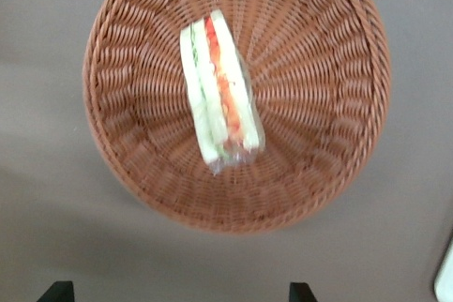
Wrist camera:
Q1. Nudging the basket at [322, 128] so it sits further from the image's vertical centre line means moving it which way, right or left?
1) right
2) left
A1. 1)

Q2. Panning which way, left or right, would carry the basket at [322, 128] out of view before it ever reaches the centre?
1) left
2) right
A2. 1)

